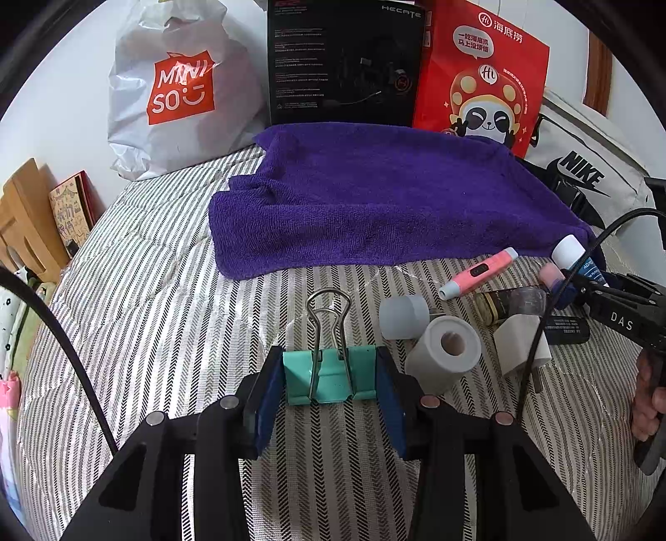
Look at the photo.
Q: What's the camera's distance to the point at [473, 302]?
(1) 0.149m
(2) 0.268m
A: 1
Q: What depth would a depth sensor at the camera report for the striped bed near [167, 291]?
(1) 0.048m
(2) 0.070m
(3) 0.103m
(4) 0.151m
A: 4
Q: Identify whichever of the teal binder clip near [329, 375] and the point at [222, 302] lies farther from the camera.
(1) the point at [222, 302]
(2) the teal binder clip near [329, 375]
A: 1
